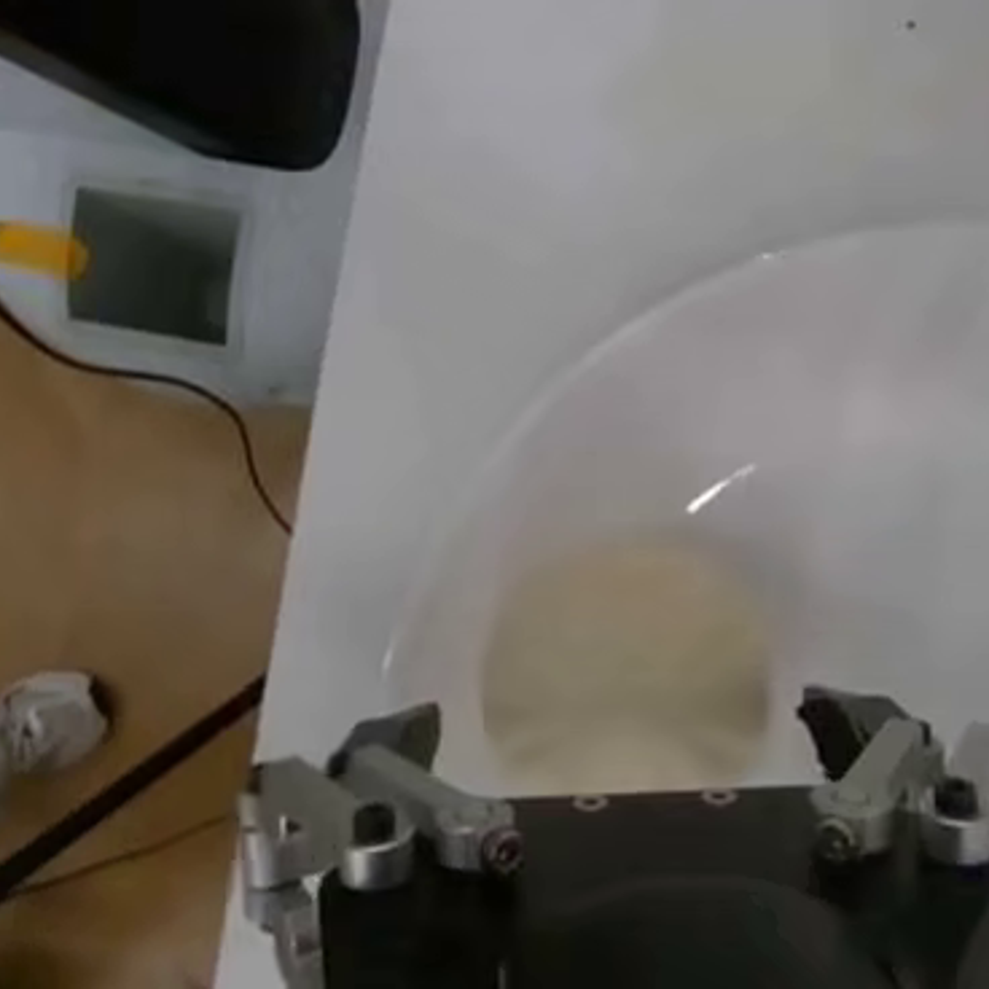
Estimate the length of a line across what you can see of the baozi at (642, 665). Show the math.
Actual size: about 8.1 cm
Opposite edges: (485, 665), (769, 665)
Apparent size = 769 - 485 = 284 px
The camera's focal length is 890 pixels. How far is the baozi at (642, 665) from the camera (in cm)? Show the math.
Distance from the camera = focal length * actual size / apparent size = 890 * 8.1 / 284 = 25.4 cm
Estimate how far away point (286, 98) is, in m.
0.754
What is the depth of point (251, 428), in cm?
106.1
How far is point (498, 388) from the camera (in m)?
0.270
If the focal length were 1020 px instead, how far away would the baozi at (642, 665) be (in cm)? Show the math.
Distance from the camera = focal length * actual size / apparent size = 1020 * 8.1 / 284 = 29.1 cm
